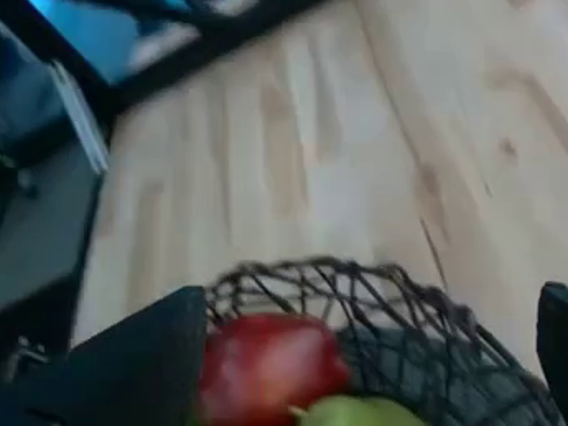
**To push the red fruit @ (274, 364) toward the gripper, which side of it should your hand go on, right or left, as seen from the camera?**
Left.

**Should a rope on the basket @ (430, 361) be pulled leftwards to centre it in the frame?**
Yes.

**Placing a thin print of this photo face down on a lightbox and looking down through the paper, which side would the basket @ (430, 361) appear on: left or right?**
Left.

